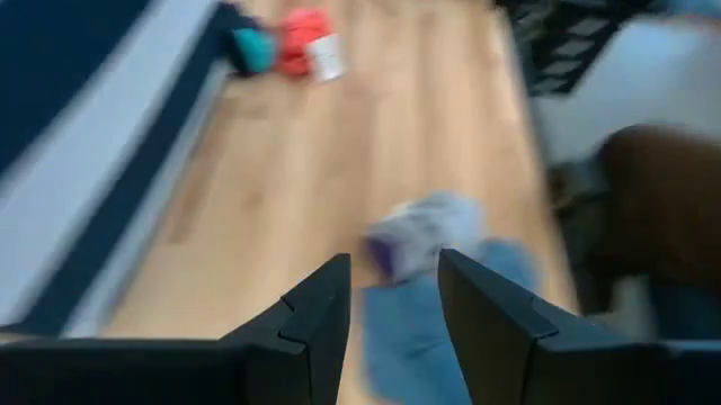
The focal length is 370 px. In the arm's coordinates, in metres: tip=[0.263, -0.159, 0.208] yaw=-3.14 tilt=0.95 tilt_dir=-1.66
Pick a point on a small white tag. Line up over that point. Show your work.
Small white tag: pixel (323, 50)
Where the gripper would land: (343, 381)
Gap right in the picture ≈ -0.040 m
Gap up in the picture ≈ 0.376 m
Picture right, in the arm's axes = (cos(yaw), sin(yaw)) = (cos(-3.14), sin(-3.14)) = (-1.000, -0.002)
Picture up, in the arm's axes = (-sin(yaw), cos(yaw)) = (0.002, -1.000)
Move = gap right × picture right + gap up × picture up = -0.040 × (-1.000, -0.002) + 0.376 × (0.002, -1.000) = (0.041, -0.376) m
New position = tip + move = (0.263, -0.159) + (0.041, -0.376) = (0.304, -0.535) m
Length of the move = √(0.041² + (-0.376)²) = 0.378 m
Lined up to begin with (within 0.02 m)? 0.378 ≥ 0.02, so no
